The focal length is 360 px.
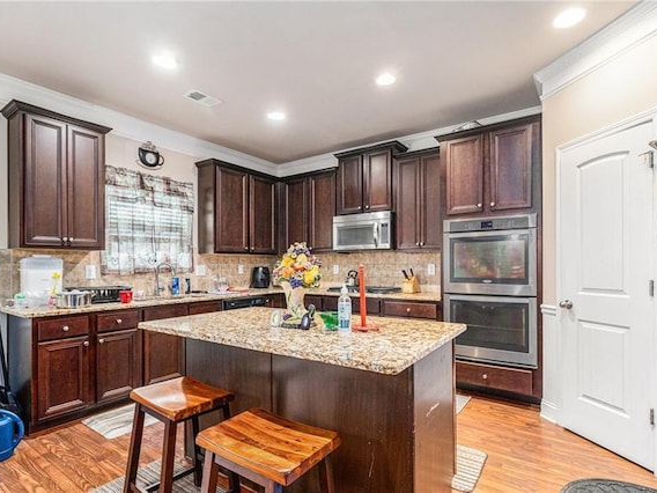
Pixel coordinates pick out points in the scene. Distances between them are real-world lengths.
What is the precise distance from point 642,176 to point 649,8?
97 cm

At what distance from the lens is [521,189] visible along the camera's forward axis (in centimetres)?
327

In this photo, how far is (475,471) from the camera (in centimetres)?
220

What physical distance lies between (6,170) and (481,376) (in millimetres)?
4521

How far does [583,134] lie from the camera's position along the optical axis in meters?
2.68

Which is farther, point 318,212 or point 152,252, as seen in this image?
point 318,212

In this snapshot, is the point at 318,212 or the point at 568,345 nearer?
the point at 568,345

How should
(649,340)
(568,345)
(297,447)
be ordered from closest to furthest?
(297,447), (649,340), (568,345)

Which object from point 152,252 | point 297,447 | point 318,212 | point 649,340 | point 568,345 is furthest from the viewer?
point 318,212

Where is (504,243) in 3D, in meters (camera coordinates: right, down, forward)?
(1.58, -0.03, 3.30)

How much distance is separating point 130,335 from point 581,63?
4216 mm

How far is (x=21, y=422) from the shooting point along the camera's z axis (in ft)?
7.86

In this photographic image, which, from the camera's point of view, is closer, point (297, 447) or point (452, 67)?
point (297, 447)

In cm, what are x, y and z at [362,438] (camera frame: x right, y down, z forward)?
(15, 84, 159)

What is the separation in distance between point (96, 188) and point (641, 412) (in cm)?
446

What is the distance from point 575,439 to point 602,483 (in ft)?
2.00

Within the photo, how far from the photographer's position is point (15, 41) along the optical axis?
2439mm

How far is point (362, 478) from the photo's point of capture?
5.20 ft

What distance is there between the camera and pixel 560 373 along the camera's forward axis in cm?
283

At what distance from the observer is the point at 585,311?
2.64 m

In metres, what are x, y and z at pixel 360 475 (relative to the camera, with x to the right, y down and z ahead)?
(0.14, 1.00, 1.59)

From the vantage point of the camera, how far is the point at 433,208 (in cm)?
407

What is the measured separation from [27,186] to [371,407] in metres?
3.13
